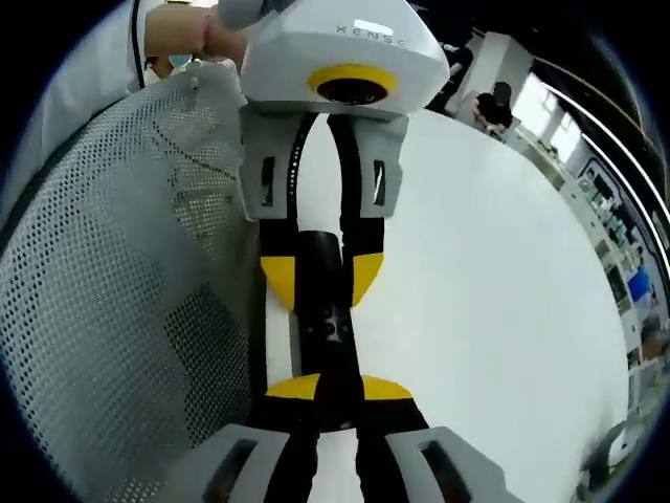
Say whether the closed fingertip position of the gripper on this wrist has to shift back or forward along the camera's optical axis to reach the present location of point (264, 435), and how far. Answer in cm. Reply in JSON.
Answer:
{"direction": "back", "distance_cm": 7.8}

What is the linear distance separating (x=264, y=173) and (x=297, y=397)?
11.0 centimetres

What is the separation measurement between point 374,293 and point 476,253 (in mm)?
151

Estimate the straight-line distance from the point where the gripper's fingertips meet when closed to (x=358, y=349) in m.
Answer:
0.03

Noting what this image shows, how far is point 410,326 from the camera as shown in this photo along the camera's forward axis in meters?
0.17

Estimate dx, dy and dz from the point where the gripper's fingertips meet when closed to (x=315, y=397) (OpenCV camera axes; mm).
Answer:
(-20, -2, -48)

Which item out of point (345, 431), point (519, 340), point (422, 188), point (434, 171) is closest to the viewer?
point (345, 431)

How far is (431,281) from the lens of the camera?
194 millimetres

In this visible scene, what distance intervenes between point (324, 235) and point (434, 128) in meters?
0.54

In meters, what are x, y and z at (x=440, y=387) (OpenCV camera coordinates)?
(0.081, 0.094, 0.142)

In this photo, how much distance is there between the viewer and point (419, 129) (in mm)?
429

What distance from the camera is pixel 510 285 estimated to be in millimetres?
210

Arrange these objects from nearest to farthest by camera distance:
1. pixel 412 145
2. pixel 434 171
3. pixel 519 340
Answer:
pixel 519 340 < pixel 434 171 < pixel 412 145

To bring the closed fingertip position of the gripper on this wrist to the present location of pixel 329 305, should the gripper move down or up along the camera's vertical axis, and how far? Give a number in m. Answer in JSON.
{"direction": "up", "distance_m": 0.030}

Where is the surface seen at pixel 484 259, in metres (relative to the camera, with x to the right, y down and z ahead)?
(0.177, -0.010, 0.224)

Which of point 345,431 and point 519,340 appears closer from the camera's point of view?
point 345,431

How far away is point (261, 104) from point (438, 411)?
0.731 ft

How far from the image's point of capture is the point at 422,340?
162 millimetres

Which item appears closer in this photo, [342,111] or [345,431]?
[342,111]

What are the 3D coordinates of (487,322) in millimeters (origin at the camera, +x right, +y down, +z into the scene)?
(149, 54, 179)

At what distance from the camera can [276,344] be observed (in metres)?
0.14

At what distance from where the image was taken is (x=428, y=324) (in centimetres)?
17.0

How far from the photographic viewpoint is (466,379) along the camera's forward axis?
0.15 meters

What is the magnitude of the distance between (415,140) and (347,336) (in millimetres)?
411

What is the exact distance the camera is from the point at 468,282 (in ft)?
0.66

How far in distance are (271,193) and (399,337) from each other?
5.34 inches

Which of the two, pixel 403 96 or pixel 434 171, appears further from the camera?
pixel 434 171
